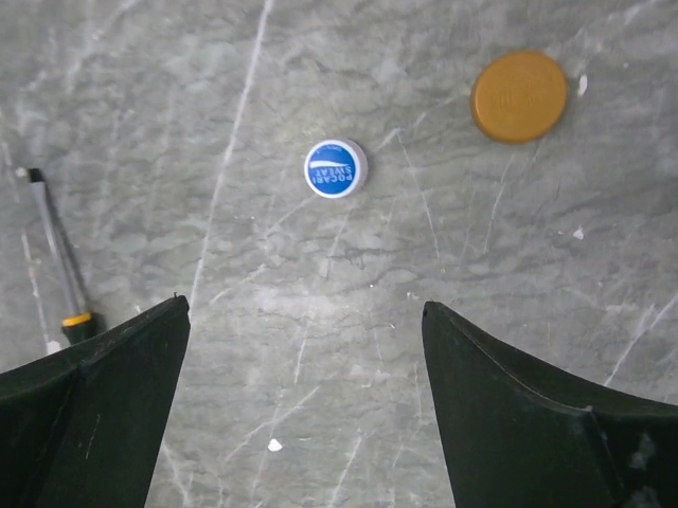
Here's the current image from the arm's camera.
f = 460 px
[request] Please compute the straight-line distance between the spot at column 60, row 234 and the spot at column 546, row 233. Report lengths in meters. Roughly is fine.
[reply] 0.29 m
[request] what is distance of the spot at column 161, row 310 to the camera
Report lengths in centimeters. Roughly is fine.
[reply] 13 cm
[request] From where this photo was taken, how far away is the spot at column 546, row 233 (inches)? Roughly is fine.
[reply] 9 in
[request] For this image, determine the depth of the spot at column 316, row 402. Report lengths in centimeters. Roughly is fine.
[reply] 28 cm
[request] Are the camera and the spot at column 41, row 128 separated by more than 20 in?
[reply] no
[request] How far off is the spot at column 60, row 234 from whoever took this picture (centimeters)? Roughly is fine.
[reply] 30 cm
